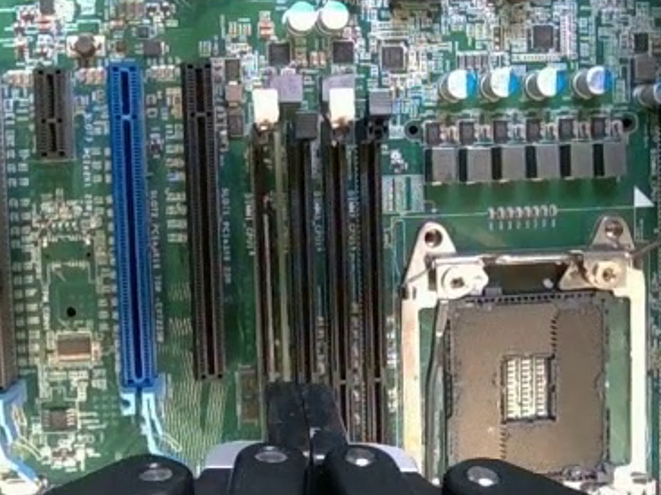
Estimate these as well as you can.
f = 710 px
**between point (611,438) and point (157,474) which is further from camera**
point (611,438)

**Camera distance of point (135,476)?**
Maybe 10 centimeters.

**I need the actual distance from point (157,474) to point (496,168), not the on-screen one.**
Just about 15 centimeters.

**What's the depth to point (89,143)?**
About 20 centimeters from the camera.

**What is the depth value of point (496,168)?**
It's 22 centimeters away.

